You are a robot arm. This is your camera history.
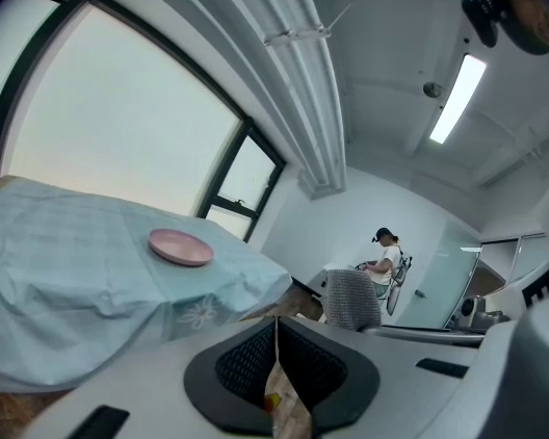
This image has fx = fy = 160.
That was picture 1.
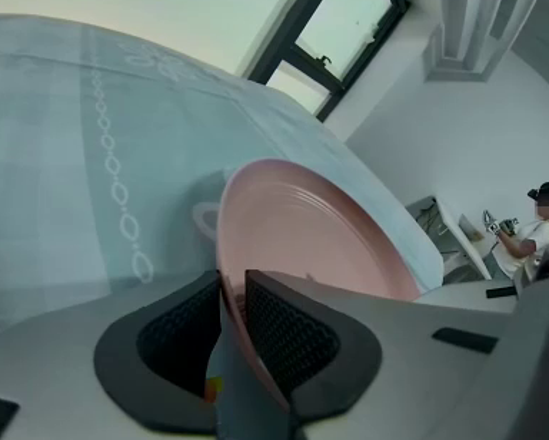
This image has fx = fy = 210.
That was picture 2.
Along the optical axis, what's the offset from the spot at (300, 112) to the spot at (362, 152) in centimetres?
142.7 centimeters farther.
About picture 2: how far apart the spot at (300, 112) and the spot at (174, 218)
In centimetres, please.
63.4 centimeters or so.
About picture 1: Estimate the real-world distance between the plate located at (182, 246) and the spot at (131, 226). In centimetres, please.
It comes to 22.3 centimeters.
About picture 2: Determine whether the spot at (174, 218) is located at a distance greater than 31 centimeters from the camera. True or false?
false
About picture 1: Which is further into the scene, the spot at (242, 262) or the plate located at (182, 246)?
The spot at (242, 262), I'd say.
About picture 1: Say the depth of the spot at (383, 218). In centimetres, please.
I'd estimate 235.5 centimeters.
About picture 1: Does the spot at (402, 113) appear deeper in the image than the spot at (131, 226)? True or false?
true
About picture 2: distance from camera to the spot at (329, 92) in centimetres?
It's roughly 151.6 centimeters from the lens.
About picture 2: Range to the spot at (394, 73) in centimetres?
It's 127.5 centimeters away.
